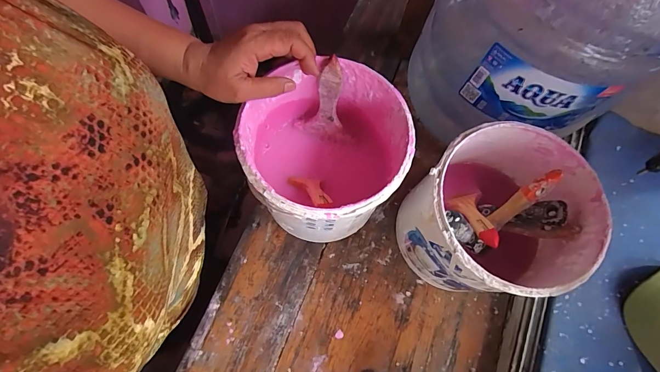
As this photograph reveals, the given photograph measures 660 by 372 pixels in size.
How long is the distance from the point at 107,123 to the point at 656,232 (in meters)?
0.70

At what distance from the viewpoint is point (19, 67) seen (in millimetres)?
192

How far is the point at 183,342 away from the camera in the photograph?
1.05 meters

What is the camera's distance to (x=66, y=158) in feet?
0.69

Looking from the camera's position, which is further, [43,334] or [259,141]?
[259,141]

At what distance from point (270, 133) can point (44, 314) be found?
0.31 metres

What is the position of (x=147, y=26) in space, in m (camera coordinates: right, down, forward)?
(-0.186, -0.163, 0.347)

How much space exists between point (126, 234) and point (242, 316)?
27.5 cm

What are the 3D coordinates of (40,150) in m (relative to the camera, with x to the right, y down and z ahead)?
(-0.171, -0.021, 0.200)

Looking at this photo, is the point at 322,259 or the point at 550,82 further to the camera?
the point at 322,259

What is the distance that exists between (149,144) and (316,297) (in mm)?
317

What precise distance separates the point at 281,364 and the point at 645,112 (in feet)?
2.34

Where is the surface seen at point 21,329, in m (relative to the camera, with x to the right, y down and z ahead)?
(-0.168, 0.078, 0.185)

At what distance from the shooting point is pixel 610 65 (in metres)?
0.31

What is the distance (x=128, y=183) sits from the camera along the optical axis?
0.24m

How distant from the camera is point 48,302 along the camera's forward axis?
0.650 ft

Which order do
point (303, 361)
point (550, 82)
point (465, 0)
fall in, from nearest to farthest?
point (550, 82) < point (465, 0) < point (303, 361)

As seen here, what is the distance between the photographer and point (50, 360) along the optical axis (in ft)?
0.62

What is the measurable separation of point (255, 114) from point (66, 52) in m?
0.19

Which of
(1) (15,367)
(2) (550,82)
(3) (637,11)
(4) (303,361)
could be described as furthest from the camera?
(4) (303,361)

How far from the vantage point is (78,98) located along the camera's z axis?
8.44 inches

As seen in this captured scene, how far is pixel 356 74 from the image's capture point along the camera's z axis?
15.26 inches

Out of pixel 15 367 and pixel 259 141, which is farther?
pixel 259 141
